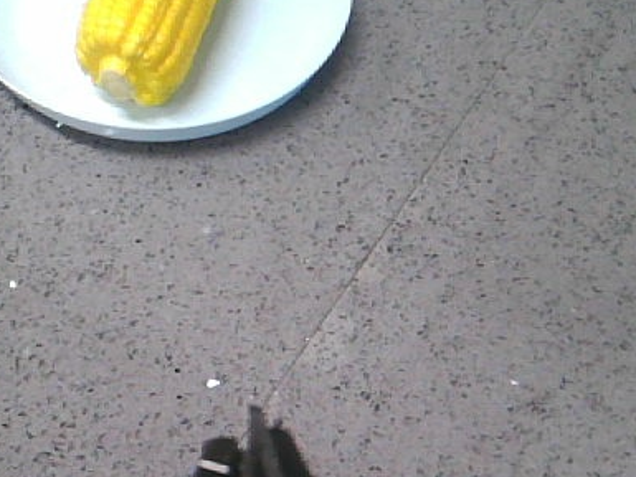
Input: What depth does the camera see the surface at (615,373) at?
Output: Its depth is about 0.323 m.
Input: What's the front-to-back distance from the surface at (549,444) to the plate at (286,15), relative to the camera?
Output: Around 0.101 m deeper.
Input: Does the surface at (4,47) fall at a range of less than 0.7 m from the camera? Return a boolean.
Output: True
